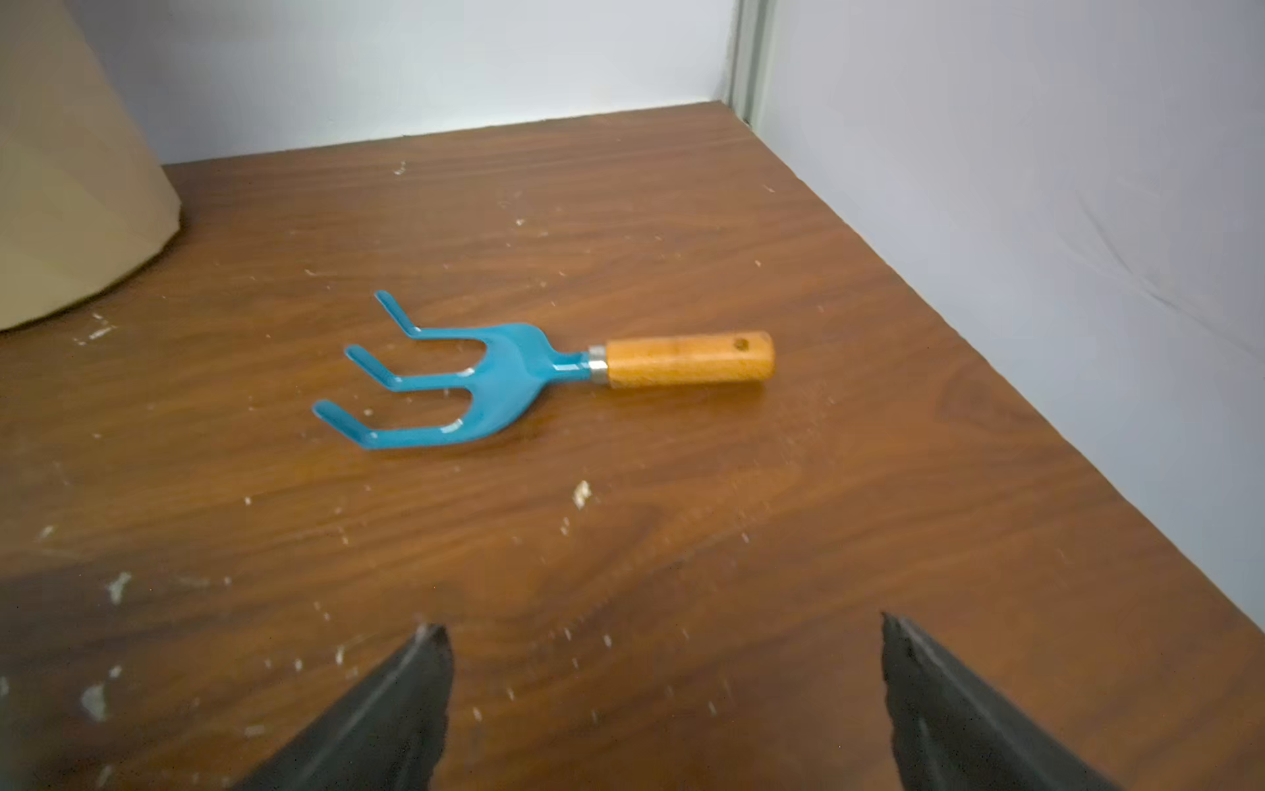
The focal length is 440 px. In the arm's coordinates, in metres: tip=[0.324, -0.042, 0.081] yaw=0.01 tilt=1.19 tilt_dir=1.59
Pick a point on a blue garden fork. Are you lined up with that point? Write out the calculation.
Blue garden fork: pixel (493, 372)
Where the gripper would land if lowered straight down: (655, 711)
Error right in the picture ≈ -0.078 m
Error up in the picture ≈ 0.126 m
Picture right, in the arm's axes = (cos(yaw), sin(yaw)) = (cos(0.01), sin(0.01)) = (1.000, 0.010)
Picture up, in the arm's axes = (-sin(yaw), cos(yaw)) = (-0.010, 1.000)
Move = error right · picture right + error up · picture up = -0.078 · (1.000, 0.010) + 0.126 · (-0.010, 1.000) = (-0.079, 0.125) m
Target = tip + move = (0.324, -0.042) + (-0.079, 0.125) = (0.245, 0.083) m
Distance to move = √((-0.079)² + 0.125²) = 0.148 m
Lined up (within 0.02 m)? 0.148 ≥ 0.02, so no
